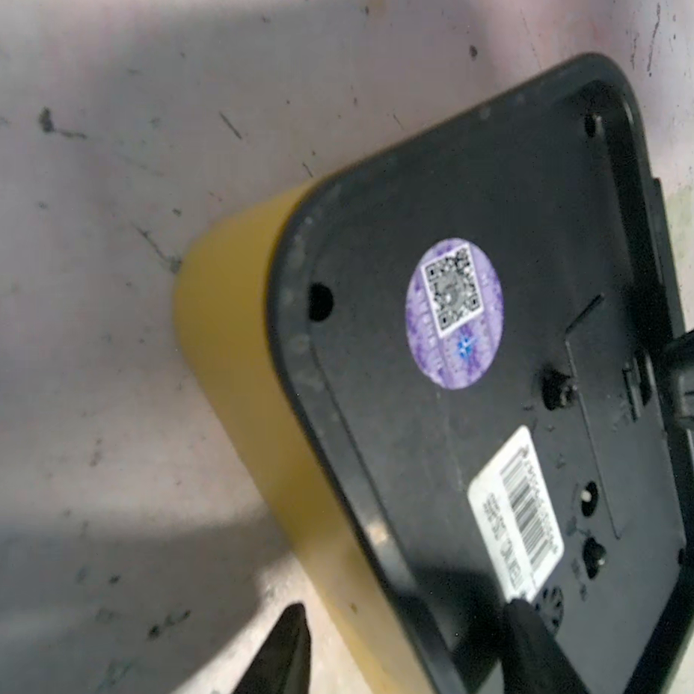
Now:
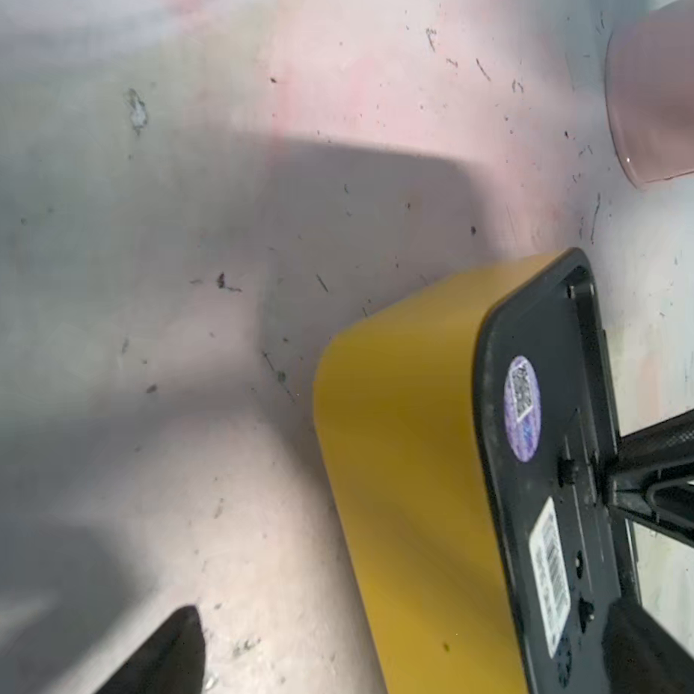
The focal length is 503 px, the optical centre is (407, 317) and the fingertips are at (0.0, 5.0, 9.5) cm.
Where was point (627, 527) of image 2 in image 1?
[690, 442]
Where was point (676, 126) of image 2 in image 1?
out of view
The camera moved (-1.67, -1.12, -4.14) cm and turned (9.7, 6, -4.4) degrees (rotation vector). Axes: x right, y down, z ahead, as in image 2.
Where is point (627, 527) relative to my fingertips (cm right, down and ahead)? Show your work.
Same point in image 1: (690, 442)
Lens distortion: small, but non-square pixels can throw off triangulation
Depth ≈ 16.4 cm
Right of the camera ≈ 7.2 cm
Down from the camera ≈ 6.4 cm
From the fingertips = (right, down, depth) - fingertips = (7.2, 6.4, 16.4) - (0.0, 5.0, 9.5) = (7.2, 1.4, 6.9) cm
Between the fingers? no
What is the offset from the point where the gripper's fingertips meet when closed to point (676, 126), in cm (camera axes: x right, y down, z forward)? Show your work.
Same point in image 1: out of view, so can't triangulate
Depth ≈ 26.2 cm
Right of the camera ≈ 14.1 cm
Down from the camera ≈ -9.4 cm
From the fingertips = (right, down, depth) - fingertips = (14.1, -9.4, 26.2) - (0.0, 5.0, 9.5) = (14.1, -14.4, 16.7) cm
Between the fingers? no
